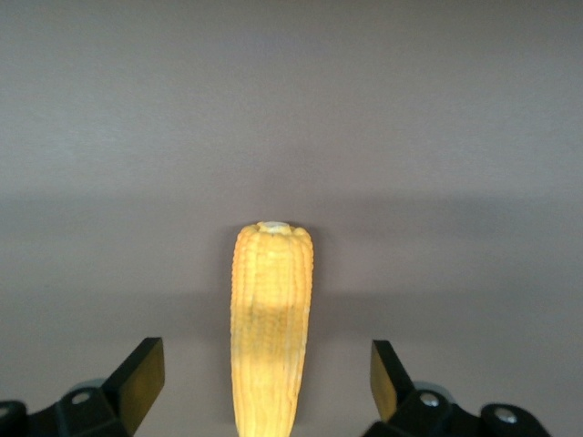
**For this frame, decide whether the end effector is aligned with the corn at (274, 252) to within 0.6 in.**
Nope

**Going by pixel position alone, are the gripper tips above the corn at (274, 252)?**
Nope

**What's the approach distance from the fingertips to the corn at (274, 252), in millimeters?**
48 mm

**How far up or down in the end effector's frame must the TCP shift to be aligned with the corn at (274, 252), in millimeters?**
Up by 35 mm

